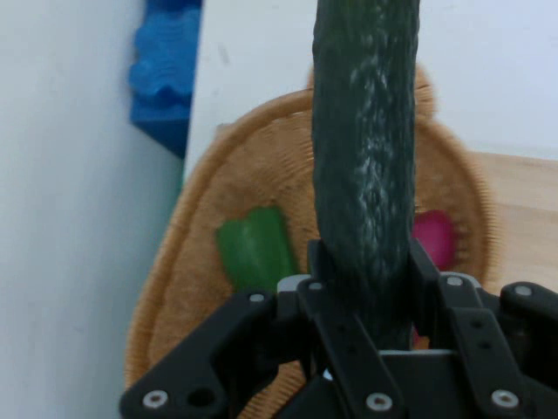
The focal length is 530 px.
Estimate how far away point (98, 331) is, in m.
0.706
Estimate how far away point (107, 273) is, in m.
0.724
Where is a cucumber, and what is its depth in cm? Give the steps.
Pixel: (364, 38)
Opposite edges: (314, 172), (413, 174)
Size in pixels = √((413 - 314)² + (174 - 172)²) = 99 px
True size ≈ 3.2 cm
Distance from the camera = focal length · true size / size in pixels = 530 · 3.2 / 99 = 17.1 cm
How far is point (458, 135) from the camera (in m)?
0.478
